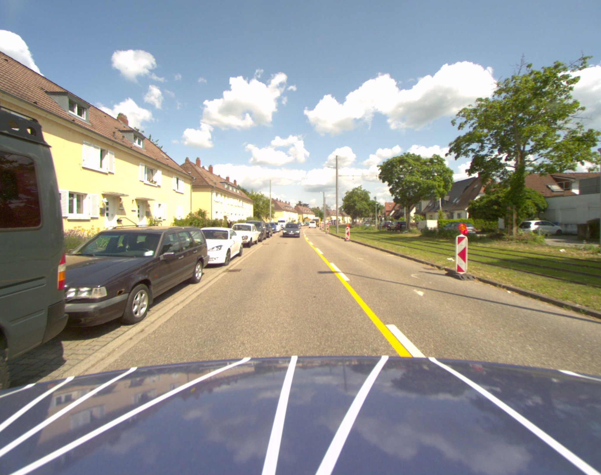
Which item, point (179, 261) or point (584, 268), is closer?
point (179, 261)

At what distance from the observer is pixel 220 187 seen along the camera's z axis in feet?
133

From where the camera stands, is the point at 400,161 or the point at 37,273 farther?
the point at 400,161

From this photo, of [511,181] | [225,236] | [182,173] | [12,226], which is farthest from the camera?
[182,173]

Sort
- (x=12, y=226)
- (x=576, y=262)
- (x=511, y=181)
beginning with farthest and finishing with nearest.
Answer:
1. (x=511, y=181)
2. (x=576, y=262)
3. (x=12, y=226)

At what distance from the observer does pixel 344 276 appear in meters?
9.14

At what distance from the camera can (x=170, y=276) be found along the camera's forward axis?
5.21 metres

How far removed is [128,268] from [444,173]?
3557 centimetres

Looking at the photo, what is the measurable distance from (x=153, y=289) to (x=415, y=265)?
10.1m

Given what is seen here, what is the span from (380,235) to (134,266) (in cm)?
4060

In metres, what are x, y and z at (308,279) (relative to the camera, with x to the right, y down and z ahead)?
(0.23, 1.33, 8.73)

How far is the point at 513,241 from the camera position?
1857cm

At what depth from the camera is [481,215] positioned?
31.7m

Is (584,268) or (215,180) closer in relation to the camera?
(584,268)

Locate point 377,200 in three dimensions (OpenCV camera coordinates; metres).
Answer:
(14.76, -7.25, 51.63)

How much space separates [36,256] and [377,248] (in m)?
18.7

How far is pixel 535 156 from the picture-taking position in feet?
55.7

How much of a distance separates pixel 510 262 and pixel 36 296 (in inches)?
659

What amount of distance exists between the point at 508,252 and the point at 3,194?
21.3 meters

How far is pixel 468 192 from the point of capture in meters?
50.3

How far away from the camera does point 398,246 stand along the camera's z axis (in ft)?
73.6

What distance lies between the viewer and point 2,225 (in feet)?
6.92

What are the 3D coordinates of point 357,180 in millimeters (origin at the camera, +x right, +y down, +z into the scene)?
(7303, -7384, 34327)
